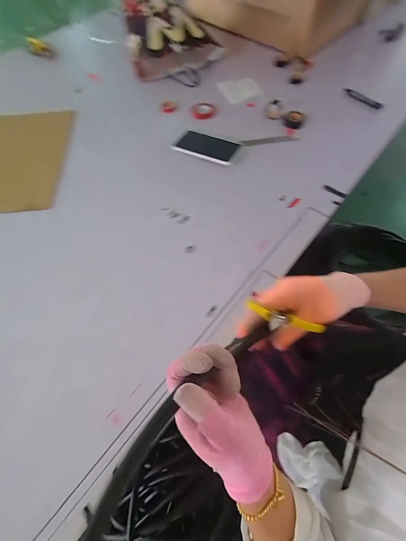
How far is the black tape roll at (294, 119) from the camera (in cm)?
66.9
